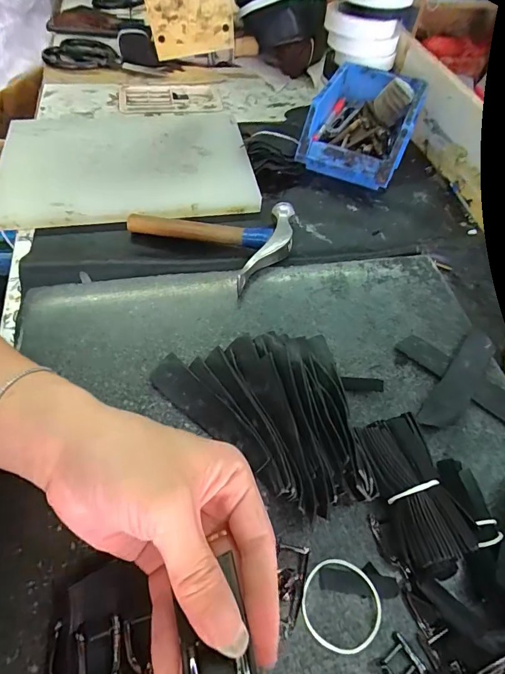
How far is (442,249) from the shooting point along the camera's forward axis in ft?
1.413

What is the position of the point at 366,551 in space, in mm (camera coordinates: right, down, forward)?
(74, 140, 254)

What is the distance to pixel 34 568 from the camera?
237 millimetres

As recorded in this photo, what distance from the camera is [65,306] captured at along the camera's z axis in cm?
34.9

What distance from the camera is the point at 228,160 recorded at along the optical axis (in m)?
0.476

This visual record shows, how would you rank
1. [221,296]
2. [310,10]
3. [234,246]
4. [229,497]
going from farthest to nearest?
[310,10], [234,246], [221,296], [229,497]

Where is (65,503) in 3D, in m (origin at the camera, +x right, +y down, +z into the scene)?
(-0.086, 0.077, 0.180)

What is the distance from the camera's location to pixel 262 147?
47.8 cm

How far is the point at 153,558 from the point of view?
198 mm

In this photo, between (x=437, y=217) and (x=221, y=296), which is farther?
(x=437, y=217)

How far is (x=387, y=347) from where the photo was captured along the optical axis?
345mm

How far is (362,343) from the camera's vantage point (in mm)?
346

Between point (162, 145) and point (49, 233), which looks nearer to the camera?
point (49, 233)

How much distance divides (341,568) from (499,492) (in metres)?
0.130

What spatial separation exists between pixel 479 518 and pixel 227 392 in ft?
0.611

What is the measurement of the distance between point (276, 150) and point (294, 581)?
439 millimetres

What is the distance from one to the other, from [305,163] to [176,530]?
45.3 centimetres

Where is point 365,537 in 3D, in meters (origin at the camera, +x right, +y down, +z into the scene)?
(0.075, 0.133, 0.259)

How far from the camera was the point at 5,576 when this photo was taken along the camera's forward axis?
0.233m

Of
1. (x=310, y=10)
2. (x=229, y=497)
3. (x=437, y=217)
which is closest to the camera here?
(x=229, y=497)

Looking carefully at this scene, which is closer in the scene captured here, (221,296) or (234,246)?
(221,296)

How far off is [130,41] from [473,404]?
0.700 m

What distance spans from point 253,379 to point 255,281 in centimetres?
12.3
